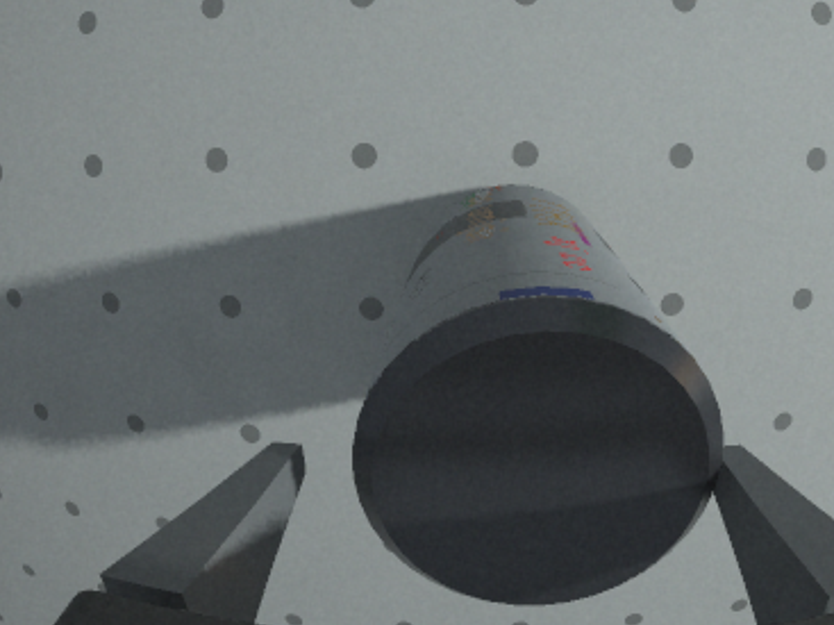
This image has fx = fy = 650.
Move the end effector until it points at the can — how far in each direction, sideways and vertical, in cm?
0.4 cm right, then 2.1 cm up.
